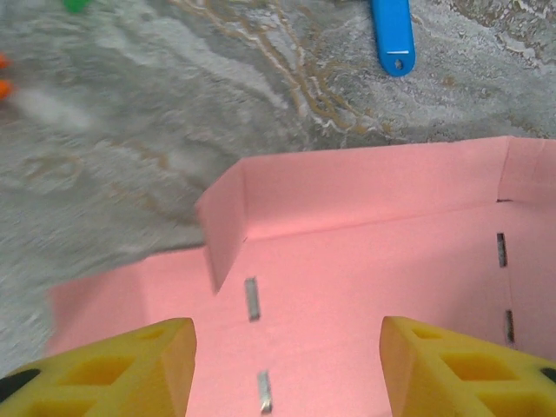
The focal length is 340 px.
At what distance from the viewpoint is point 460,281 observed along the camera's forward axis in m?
0.19

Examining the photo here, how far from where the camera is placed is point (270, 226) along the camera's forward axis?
0.536ft

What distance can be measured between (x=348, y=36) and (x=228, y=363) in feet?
0.56

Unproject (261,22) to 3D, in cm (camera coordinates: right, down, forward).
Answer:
(-1.0, -9.0, 16.3)

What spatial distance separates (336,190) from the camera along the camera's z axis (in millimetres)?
172

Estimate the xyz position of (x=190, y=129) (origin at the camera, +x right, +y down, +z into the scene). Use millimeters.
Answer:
(-42, -36, 155)

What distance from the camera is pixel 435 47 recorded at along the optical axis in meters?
0.19

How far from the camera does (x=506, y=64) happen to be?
199 millimetres

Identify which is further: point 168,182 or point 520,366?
point 168,182

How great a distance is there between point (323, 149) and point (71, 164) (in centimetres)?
11.4

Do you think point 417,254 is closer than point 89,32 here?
No

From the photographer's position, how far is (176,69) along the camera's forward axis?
0.15 m

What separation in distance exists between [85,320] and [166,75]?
0.11 m

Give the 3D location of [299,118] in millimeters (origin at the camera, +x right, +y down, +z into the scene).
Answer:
(8, -44, 168)

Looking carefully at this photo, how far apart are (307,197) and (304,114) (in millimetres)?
41

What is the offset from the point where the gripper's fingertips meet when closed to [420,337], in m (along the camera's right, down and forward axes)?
(0.030, -0.006, -0.017)

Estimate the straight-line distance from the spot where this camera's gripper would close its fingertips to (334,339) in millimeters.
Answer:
87

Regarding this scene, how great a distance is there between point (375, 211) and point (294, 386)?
0.315 ft

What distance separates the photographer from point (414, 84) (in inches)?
7.23

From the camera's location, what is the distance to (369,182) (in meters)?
0.18

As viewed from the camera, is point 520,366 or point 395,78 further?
point 395,78

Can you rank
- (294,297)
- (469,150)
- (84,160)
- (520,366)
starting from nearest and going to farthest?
(520,366)
(84,160)
(294,297)
(469,150)

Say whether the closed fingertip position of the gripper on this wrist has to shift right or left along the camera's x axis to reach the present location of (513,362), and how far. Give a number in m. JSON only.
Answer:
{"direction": "right", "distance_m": 0.043}

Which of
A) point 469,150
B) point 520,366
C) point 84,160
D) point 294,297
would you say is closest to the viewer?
point 520,366

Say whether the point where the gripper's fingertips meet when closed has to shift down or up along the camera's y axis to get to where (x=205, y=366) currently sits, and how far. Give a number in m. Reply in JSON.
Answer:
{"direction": "down", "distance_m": 0.037}

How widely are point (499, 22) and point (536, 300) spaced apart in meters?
0.17

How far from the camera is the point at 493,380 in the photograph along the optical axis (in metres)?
0.07
